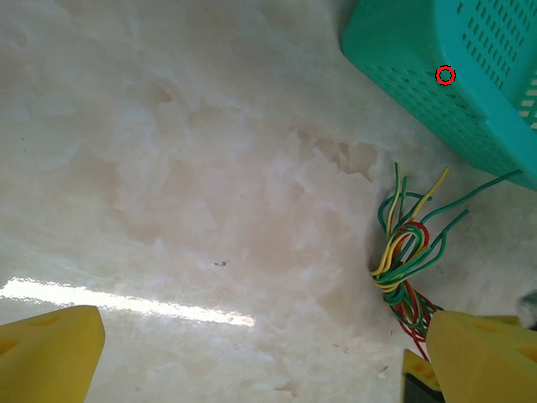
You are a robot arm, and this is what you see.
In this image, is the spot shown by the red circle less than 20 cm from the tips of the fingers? Yes.
